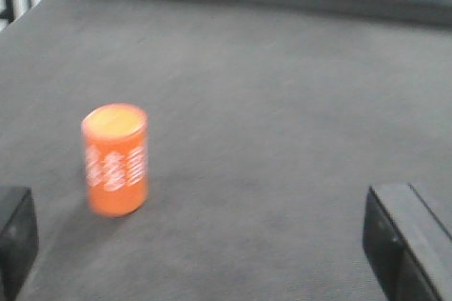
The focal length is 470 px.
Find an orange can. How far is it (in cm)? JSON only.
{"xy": [114, 160], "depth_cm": 35.7}
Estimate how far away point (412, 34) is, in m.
0.794
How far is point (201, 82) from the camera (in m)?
0.598
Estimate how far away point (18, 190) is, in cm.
11.0
